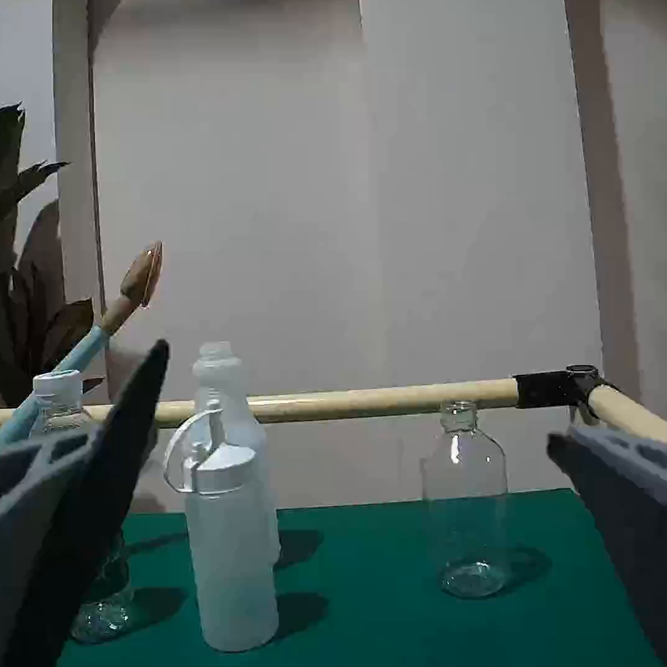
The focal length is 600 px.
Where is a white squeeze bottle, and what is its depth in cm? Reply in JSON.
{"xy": [227, 530], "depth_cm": 36.8}
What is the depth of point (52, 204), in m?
1.473
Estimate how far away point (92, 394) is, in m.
1.572
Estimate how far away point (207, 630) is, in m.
0.375
